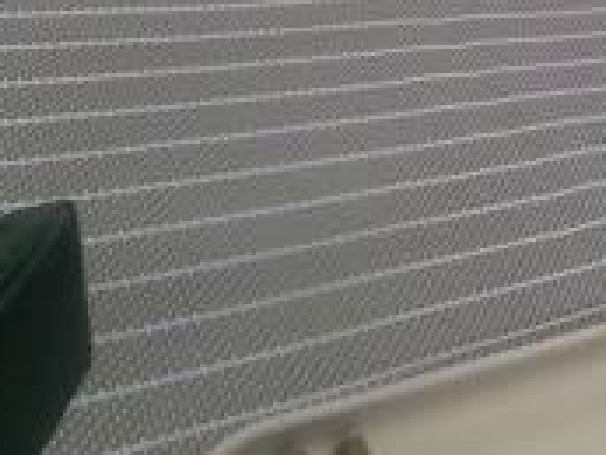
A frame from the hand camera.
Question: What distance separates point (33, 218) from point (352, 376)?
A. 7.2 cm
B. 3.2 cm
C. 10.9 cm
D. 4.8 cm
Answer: C.

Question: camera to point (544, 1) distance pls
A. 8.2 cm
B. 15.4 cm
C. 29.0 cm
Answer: C.

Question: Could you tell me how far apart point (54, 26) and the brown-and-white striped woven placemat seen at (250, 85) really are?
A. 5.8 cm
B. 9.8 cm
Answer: A.

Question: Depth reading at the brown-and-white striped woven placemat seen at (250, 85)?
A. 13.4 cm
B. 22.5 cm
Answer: B.

